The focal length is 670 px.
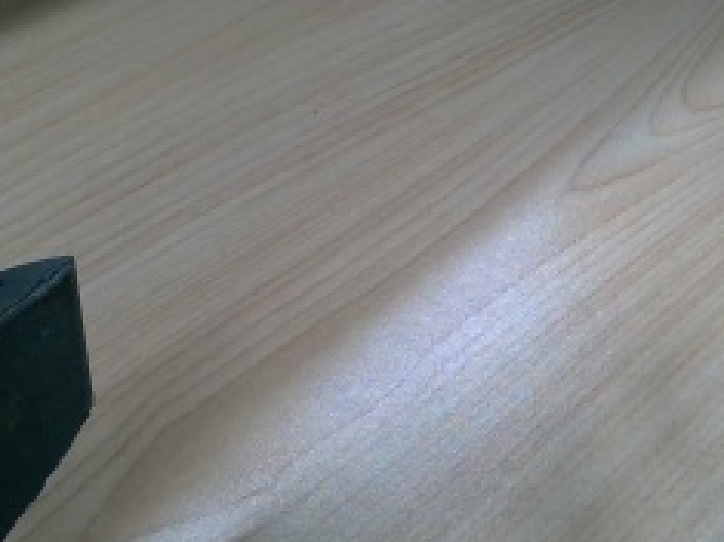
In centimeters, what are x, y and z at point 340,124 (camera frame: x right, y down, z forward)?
(-0.6, -4.0, 18.0)

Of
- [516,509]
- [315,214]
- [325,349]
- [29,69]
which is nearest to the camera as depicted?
[516,509]

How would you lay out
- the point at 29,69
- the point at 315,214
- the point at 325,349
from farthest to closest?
the point at 29,69, the point at 315,214, the point at 325,349

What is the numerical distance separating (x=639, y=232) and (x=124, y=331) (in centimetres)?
11.5

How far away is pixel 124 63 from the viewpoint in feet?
0.67

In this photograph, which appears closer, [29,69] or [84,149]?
[84,149]

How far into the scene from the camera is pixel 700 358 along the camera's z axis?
0.427 ft

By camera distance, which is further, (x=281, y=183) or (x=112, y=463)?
(x=281, y=183)

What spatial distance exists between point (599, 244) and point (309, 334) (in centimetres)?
6.7

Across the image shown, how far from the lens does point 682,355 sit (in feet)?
0.43

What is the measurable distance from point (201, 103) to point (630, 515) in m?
0.15

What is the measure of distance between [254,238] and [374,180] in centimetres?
3.4

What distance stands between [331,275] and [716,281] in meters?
0.08

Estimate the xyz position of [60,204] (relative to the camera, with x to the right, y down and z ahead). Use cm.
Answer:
(-7.7, -1.7, 16.6)

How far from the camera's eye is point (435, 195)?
16.1 centimetres

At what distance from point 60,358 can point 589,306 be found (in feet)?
0.33

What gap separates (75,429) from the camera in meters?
0.09

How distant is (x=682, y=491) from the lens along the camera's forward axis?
115 mm

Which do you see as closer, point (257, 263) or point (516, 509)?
point (516, 509)

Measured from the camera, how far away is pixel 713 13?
203 millimetres

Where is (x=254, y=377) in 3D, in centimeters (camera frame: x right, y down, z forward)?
(-2.1, 2.1, 13.2)

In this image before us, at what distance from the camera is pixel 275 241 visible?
154 mm

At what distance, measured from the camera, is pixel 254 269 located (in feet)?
0.49
